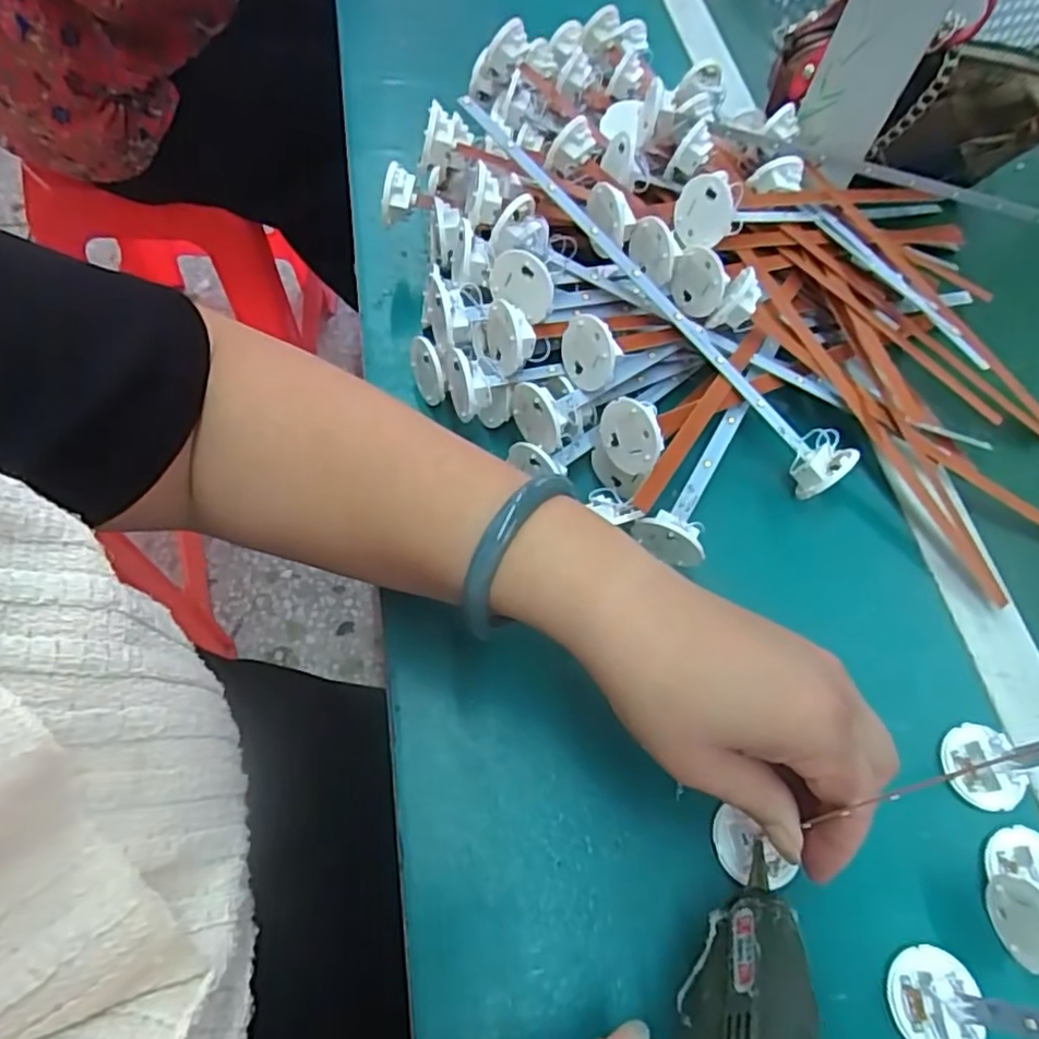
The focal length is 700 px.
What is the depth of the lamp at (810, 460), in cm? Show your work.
Edges: (458, 103), (855, 466)
Real span ≈ 30.1 cm
Apparent span = √((855 − 458)² + (466 − 103)²) = 538 px
Depth = focal length × real span / apparent span = 700 × 30.1 / 538 = 39.2 cm
